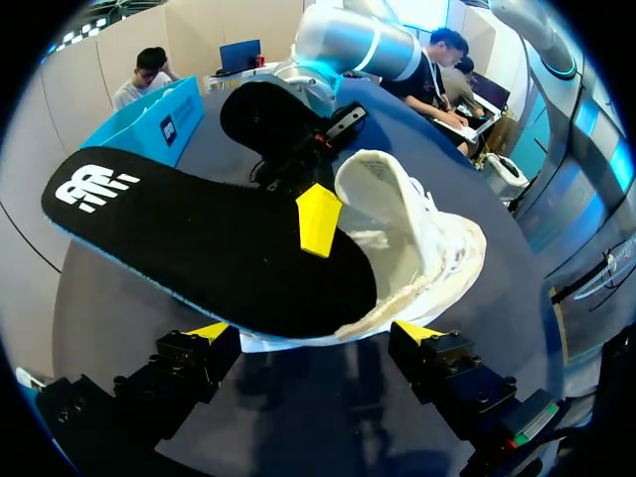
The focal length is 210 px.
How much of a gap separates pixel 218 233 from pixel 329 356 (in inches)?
5.90

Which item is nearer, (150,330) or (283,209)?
(283,209)

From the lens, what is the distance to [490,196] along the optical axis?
12.15 inches

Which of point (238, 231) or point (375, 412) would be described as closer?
point (238, 231)

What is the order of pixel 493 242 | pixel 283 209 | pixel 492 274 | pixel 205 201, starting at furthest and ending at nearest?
pixel 493 242 → pixel 492 274 → pixel 283 209 → pixel 205 201

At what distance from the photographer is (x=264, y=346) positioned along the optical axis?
17.3 cm

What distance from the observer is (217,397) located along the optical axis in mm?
144

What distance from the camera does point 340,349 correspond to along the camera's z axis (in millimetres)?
177

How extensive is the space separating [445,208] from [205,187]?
0.32 metres

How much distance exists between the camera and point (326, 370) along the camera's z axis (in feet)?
0.55

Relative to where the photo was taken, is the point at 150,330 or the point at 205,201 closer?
the point at 205,201

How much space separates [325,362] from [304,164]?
173 millimetres

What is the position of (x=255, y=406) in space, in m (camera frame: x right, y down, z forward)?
(-0.055, 0.149, 0.143)

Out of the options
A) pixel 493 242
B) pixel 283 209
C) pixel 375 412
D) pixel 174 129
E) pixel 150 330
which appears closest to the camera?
pixel 283 209

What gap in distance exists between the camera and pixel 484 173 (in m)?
1.14

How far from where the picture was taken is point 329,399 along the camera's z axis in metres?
0.15

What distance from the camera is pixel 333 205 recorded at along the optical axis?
0.13 m

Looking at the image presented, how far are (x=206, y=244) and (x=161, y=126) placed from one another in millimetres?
360

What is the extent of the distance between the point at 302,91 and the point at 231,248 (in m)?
0.21

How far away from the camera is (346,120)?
0.14 meters

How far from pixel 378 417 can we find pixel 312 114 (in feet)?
0.90

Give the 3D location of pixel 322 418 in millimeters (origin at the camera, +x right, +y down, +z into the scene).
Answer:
(6, 157, 140)

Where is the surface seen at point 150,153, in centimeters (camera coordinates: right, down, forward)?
(-26.6, -14.5, 23.7)
